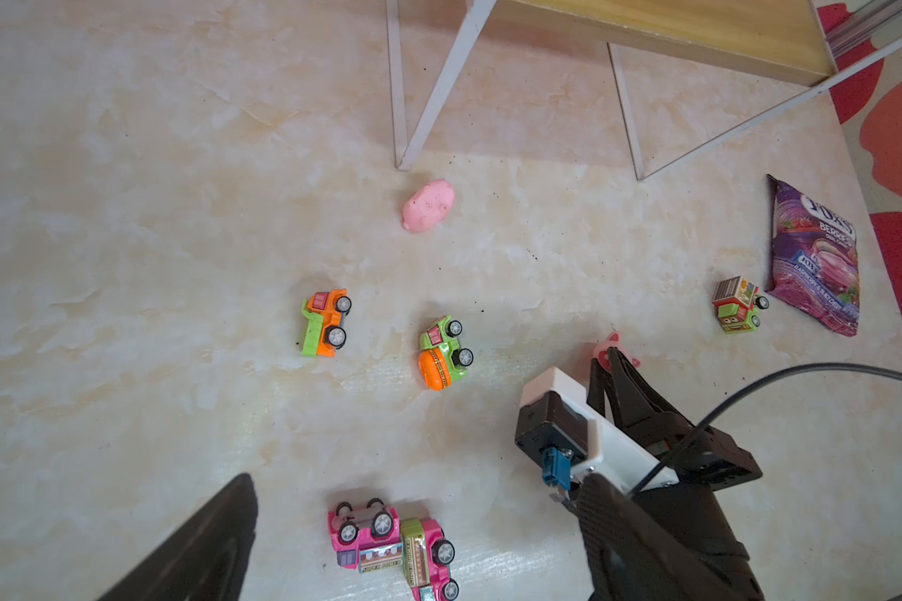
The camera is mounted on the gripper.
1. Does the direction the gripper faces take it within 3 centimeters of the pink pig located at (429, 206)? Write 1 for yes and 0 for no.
1
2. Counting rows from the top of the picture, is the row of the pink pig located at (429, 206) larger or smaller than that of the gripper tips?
smaller
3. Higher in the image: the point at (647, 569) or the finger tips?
the finger tips
